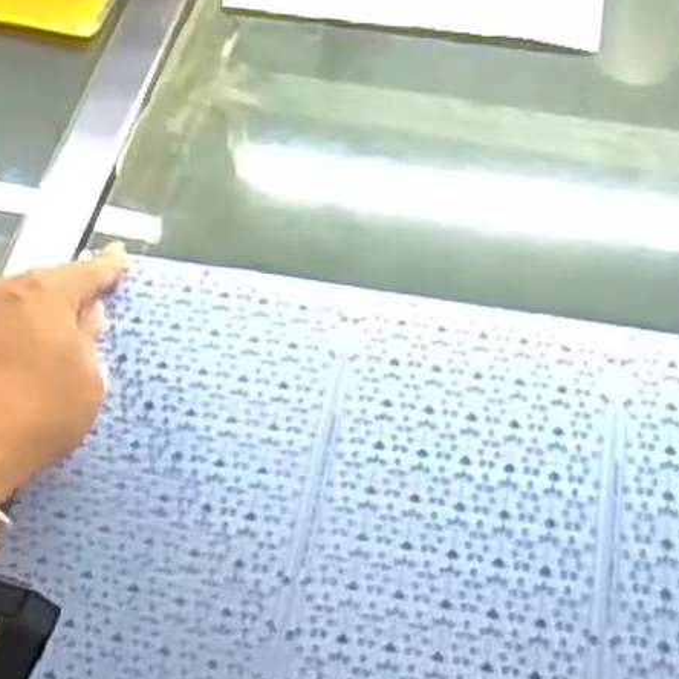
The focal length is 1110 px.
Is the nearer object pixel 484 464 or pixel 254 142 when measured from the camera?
pixel 484 464

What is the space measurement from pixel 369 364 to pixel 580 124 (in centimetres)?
17.8

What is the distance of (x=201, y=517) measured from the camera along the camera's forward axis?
0.468 meters

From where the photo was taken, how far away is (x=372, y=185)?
55.5cm

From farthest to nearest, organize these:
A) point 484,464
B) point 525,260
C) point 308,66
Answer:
1. point 308,66
2. point 525,260
3. point 484,464

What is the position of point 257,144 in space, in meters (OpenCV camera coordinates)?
(-0.043, -0.102, 0.572)

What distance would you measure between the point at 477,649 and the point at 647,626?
6.7cm

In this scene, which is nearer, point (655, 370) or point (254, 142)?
point (655, 370)

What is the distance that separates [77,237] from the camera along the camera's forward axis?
0.545 metres

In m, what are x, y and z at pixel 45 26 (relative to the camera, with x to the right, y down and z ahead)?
(-0.166, -0.176, 0.609)

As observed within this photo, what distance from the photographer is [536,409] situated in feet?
1.607

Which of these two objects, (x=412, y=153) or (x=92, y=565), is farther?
(x=412, y=153)

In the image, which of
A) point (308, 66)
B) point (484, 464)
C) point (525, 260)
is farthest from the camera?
point (308, 66)

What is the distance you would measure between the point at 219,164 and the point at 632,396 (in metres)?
0.235

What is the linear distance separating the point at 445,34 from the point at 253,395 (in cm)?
24.4

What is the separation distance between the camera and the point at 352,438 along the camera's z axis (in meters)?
0.486

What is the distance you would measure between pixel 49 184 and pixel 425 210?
193 mm

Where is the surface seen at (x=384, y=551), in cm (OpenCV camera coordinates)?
(1.8, 8.6, 46.2)

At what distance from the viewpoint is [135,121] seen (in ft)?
1.909

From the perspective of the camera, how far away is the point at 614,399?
0.491 meters

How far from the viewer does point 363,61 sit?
59.7 centimetres

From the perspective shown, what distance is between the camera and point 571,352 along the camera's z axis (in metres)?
0.502
